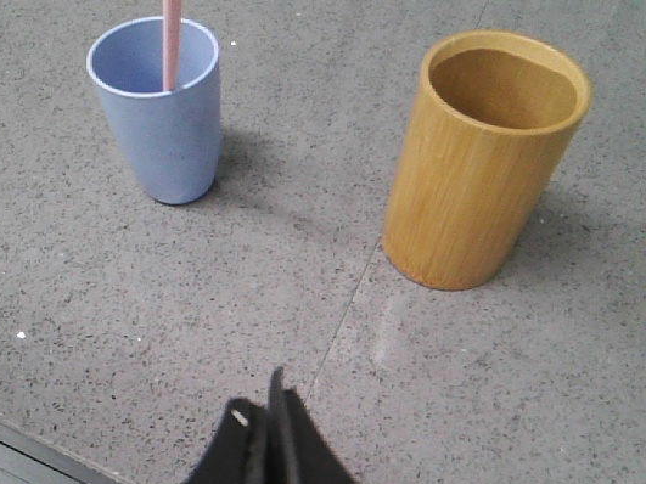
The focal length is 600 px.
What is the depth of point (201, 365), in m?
0.36
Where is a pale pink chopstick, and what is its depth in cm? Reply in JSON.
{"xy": [169, 43], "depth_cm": 30.4}
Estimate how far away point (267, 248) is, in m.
0.41
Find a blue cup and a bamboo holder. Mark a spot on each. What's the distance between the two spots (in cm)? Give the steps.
Blue cup: pixel (167, 130), depth ≈ 35.7 cm
Bamboo holder: pixel (503, 102), depth ≈ 34.1 cm
Gap in the image plane ≈ 19.3 cm
Depth gap = 35.7 - 34.1 = 1.6 cm
Total distance = √(gap in the image plane² + depth gap²) = √(19.3² + 1.6²) = 19.4 cm
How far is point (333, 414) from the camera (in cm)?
33.8
